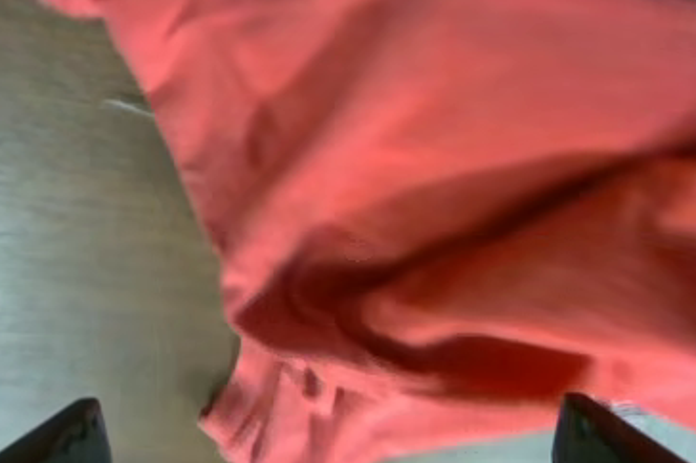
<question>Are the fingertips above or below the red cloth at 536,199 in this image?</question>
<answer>Below.</answer>
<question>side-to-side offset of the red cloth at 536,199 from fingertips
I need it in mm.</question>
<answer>Right: 52 mm.</answer>
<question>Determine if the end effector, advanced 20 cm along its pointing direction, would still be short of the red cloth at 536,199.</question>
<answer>No.</answer>
